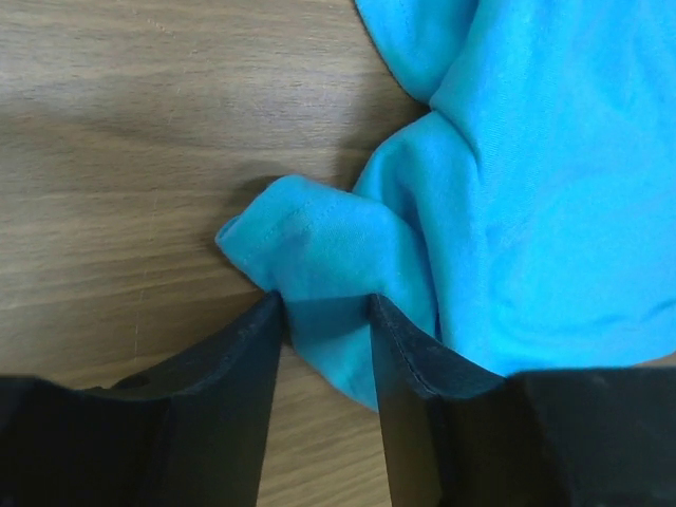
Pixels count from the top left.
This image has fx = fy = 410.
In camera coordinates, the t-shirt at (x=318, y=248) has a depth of 5.1 inches.
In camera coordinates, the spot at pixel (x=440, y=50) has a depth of 5.8 inches.
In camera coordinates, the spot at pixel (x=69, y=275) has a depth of 4.7 inches.
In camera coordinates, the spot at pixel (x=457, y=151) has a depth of 5.1 inches.
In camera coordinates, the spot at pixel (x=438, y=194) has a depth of 5.2 inches.
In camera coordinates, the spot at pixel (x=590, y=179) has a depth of 8.3 inches.
